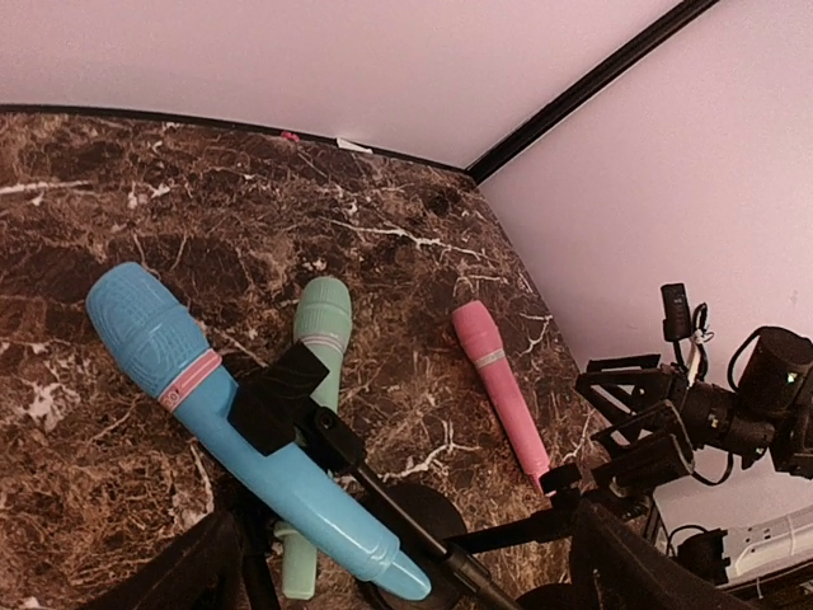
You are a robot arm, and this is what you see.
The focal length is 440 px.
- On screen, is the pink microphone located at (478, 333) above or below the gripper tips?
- above
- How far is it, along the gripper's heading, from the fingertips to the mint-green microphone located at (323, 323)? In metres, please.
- 0.214 m
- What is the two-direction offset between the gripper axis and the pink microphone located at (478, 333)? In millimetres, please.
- 83 mm right, 125 mm down
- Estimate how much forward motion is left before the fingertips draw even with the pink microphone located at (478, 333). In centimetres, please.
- 34.6 cm
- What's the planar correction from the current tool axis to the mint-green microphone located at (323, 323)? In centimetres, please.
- 5.5 cm left, 4.9 cm down
